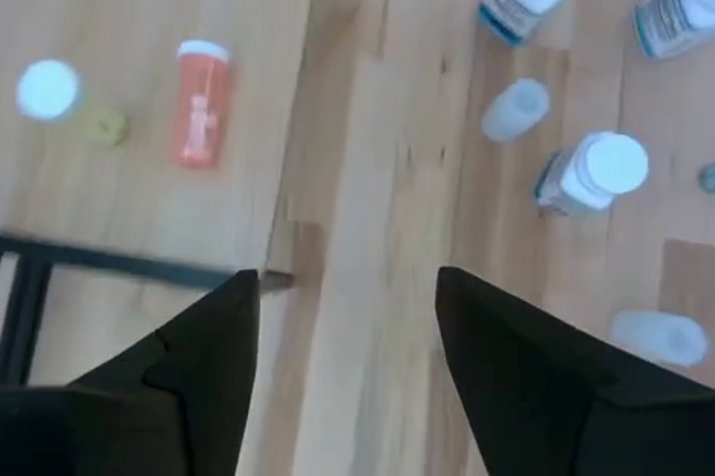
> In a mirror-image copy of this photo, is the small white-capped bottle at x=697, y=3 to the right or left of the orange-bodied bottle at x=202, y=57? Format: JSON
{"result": "left"}
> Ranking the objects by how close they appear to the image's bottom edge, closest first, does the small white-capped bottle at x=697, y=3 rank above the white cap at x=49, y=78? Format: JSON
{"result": "no"}
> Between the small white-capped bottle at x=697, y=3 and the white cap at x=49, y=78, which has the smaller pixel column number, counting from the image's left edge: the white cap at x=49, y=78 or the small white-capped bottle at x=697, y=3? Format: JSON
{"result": "the white cap"}
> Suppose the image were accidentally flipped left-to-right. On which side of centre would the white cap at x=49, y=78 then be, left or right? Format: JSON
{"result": "right"}
